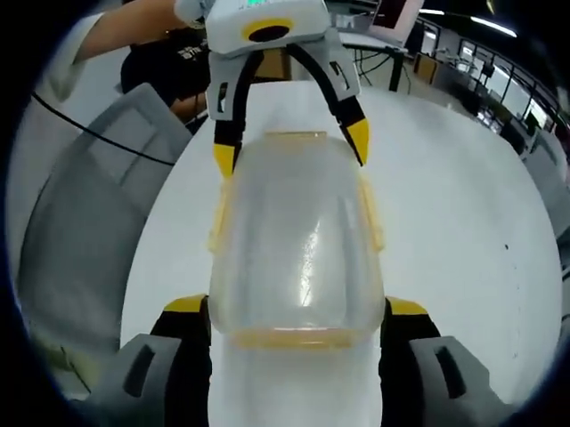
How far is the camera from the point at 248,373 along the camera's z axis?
0.124 meters

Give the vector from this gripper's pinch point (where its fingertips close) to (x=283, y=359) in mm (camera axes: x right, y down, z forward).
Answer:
(-18, 66, -2)

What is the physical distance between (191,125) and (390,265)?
65.9 centimetres

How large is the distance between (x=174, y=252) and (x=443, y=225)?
0.342m

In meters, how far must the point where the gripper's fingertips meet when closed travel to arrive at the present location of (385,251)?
0.103

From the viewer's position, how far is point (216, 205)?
0.221m

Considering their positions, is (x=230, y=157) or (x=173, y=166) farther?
(x=173, y=166)

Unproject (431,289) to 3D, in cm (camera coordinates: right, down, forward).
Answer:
(15.2, 8.0, 15.1)

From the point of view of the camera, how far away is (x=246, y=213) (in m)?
0.158

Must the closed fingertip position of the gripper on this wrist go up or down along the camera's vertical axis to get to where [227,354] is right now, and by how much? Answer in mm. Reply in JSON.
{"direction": "down", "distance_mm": 74}

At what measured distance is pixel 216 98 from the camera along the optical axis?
0.125m

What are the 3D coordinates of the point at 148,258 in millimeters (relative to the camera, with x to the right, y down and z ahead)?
(-184, 54, 186)

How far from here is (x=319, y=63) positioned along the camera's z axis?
0.106 metres

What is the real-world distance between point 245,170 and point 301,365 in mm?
187

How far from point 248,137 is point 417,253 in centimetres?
29.9

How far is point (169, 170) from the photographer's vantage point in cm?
28.7

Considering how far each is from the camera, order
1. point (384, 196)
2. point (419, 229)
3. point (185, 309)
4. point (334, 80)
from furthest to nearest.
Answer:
point (384, 196) → point (419, 229) → point (334, 80) → point (185, 309)

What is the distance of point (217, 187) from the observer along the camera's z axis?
9.33 inches

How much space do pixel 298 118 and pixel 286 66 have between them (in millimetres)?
1857

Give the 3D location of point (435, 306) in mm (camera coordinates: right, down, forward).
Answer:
(154, 97, 141)

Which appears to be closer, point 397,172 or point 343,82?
point 343,82

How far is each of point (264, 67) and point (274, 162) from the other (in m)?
1.911

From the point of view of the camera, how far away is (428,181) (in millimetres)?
227

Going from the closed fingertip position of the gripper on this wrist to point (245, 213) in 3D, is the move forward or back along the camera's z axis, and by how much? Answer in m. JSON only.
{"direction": "forward", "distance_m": 0.030}

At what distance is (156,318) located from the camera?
14.7 centimetres

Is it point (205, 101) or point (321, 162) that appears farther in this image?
point (205, 101)

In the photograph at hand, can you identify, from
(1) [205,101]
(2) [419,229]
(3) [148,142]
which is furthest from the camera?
(1) [205,101]
